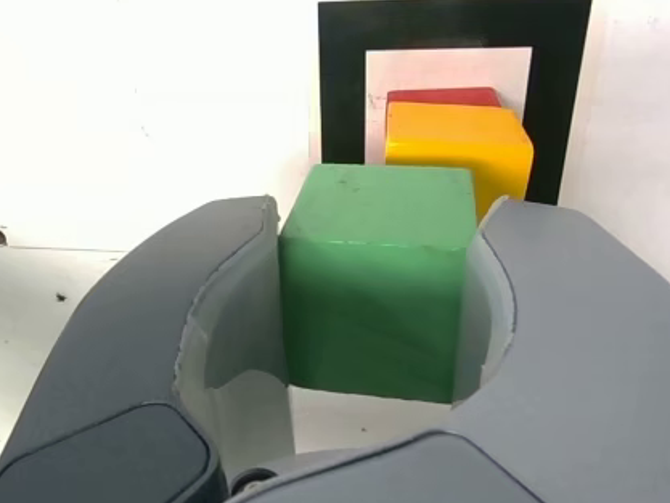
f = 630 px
Guess how far point (2, 380) is from the lens. A rough figure will do. Reply in plain English.
Roughly 35cm from the viewpoint.
i need the depth for point (603, 60)
A rough figure will do. Reply in plain English.
Looks like 24cm.
Estimate the distance from the camera to point (137, 2). A rough figure will do. Reply in plain English.
24cm or so.
Depth of point (336, 102) from the viewer? A rough figure will do. Reply in plain English.
26cm from the camera.
What's the as-the-crow-flies distance from point (315, 47) to point (336, 102)? A rough figure will do. Reply in plain English.
It's about 2cm.
More than 10cm between the camera and point (315, 47)? Write 1 for yes and 0 for no.
1
